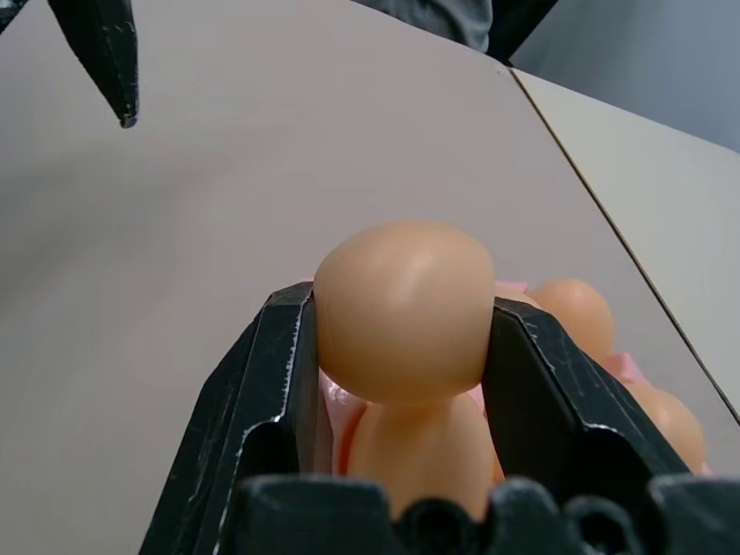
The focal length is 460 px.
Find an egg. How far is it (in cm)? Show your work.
Location: (405, 291)
Edges: (404, 223), (404, 404)
Apparent span = 404 - 223 = 181 px
True span ~ 3.5 cm
Distance from the camera = focal length * true span / apparent span = 460 * 3.5 / 181 = 8.9 cm
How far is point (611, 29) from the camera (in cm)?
87.5
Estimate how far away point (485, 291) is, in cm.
8.7
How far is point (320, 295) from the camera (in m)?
0.09
